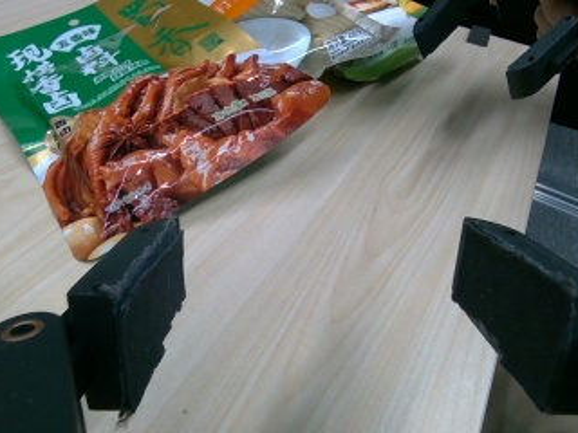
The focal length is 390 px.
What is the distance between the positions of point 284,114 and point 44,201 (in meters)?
0.139

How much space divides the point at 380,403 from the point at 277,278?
0.069 meters

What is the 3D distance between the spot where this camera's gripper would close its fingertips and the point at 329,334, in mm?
72

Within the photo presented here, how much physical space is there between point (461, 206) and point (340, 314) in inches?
4.30

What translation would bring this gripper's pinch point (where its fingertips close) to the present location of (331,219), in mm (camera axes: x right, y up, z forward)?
(14, 5, 103)

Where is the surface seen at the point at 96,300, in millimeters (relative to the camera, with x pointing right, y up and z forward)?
(-31, -14, 62)

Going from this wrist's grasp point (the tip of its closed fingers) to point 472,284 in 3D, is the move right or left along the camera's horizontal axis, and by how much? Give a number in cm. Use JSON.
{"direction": "right", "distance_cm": 3.3}

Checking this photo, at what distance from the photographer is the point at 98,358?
0.065 metres

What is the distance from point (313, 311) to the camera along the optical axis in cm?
17.6

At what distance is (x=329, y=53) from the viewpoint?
26.3 centimetres

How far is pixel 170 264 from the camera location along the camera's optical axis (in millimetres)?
86

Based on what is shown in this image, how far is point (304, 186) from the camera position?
23.1cm

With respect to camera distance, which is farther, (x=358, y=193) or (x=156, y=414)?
(x=358, y=193)

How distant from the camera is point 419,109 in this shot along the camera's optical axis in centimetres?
30.4

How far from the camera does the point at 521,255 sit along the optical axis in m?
0.076

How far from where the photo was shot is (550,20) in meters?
0.259

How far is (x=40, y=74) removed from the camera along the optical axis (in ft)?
0.887

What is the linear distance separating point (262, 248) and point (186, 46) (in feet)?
0.522

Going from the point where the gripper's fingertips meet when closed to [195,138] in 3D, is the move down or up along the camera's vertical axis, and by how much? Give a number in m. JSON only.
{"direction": "up", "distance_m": 0.050}

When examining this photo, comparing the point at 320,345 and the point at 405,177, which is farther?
the point at 405,177

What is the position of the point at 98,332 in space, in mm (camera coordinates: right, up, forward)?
(-31, -19, 64)

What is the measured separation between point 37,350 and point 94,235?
149 mm

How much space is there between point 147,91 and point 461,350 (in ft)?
0.731

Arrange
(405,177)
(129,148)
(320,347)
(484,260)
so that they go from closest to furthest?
(484,260)
(320,347)
(129,148)
(405,177)

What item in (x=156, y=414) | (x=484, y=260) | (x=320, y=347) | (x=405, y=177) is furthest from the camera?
(x=405, y=177)

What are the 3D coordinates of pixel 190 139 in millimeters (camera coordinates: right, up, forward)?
(-54, 42, 215)

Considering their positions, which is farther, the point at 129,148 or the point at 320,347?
the point at 129,148
